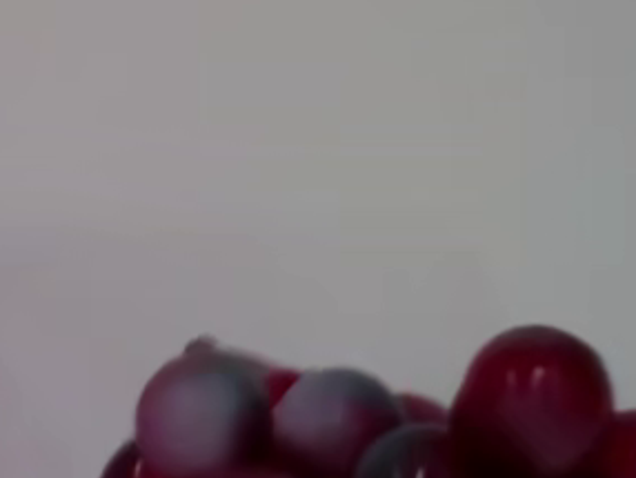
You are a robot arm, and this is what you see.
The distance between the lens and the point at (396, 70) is 12.2 in.
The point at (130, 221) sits 11.3 in from the camera.
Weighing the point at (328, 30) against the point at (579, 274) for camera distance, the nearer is the point at (579, 274).
